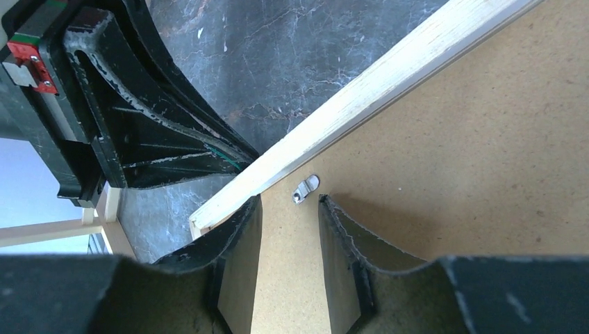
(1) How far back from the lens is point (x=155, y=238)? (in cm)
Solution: Roughly 34.1cm.
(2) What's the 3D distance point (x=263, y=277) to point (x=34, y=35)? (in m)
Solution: Looks like 0.160m.
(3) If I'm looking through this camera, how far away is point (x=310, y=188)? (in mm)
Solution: Roughly 161mm from the viewpoint.
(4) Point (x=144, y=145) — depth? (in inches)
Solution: 6.6in from the camera.
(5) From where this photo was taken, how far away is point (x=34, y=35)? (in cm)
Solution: Point (x=34, y=35) sits about 9.7cm away.
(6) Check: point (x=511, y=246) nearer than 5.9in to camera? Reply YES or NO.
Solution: YES
